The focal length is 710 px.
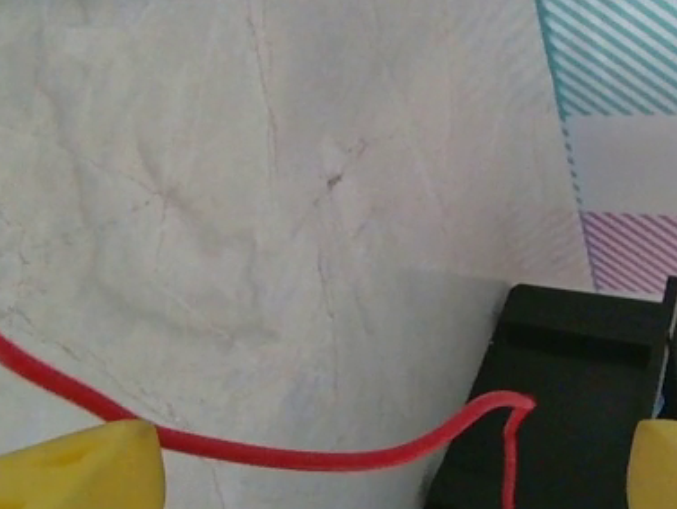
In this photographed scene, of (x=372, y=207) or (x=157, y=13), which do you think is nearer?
(x=157, y=13)

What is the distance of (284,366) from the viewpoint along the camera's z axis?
0.204 metres

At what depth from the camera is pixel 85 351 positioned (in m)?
0.148

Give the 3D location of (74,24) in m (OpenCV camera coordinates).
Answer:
(-0.051, -0.044, 0.136)

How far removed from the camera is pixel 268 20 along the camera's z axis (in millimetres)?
181

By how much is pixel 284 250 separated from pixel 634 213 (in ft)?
1.167

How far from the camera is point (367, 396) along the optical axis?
0.808 feet

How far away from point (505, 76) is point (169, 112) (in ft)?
0.676

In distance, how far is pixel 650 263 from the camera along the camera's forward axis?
50.8 centimetres

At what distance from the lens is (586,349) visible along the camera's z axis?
12.12 inches

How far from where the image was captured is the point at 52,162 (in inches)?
5.38

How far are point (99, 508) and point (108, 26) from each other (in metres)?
0.098

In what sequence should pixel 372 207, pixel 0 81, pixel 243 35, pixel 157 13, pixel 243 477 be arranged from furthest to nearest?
pixel 372 207 → pixel 243 477 → pixel 243 35 → pixel 157 13 → pixel 0 81

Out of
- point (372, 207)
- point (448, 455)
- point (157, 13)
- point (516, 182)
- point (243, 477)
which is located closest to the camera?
point (157, 13)

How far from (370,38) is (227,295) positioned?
0.097 metres

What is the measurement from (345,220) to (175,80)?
80 mm

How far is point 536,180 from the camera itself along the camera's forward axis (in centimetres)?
37.0

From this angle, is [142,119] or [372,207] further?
[372,207]

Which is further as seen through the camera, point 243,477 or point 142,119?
point 243,477

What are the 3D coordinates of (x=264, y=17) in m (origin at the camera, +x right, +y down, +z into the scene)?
(-0.019, -0.061, 0.180)

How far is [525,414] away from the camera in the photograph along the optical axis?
11.43 inches

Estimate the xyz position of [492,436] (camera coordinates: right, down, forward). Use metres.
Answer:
(0.065, 0.075, 0.298)

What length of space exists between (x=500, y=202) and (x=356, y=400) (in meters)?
0.136
